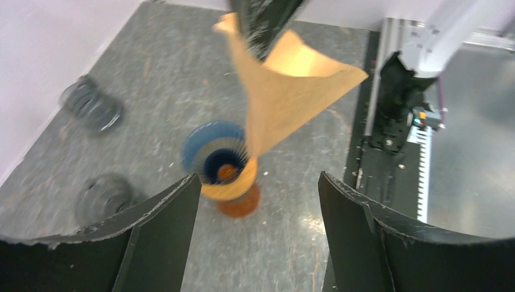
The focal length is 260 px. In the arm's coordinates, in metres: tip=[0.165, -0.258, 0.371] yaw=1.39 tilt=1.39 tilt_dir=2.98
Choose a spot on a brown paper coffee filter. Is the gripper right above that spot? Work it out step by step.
Brown paper coffee filter: at (277, 114)
Going straight down, the gripper lands at: (280, 255)
Error right in the picture ~ 0.013 m
Error up in the picture ~ 0.048 m
Picture right, in the arm's axes = (cos(yaw), sin(yaw)) = (cos(1.39), sin(1.39)) = (0.180, 0.984)
Picture up, in the arm's axes = (-sin(yaw), cos(yaw)) = (-0.984, 0.180)
Move = error right * picture right + error up * picture up = 0.013 * (0.180, 0.984) + 0.048 * (-0.984, 0.180) = (-0.045, 0.021) m
Goal = tip + move = (0.165, -0.258) + (-0.045, 0.021) = (0.120, -0.237) m
Length of the move = sqrt((-0.045)**2 + 0.021**2) = 0.050 m
Lined up (within 0.02 m)? 0.050 >= 0.02, so no
